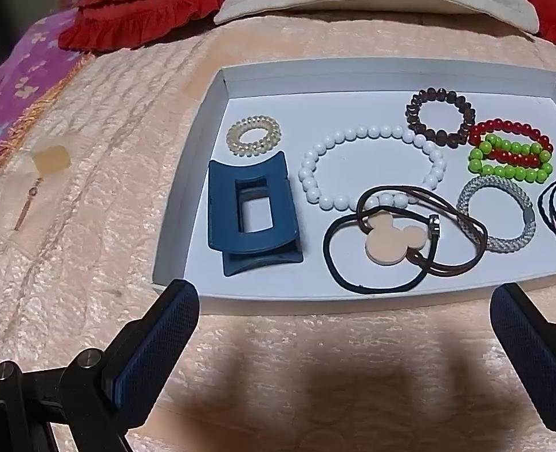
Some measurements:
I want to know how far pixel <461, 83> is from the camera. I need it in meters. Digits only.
0.270
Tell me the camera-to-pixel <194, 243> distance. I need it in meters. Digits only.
0.219
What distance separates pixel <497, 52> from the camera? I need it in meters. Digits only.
0.321
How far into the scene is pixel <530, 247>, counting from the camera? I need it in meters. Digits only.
0.178
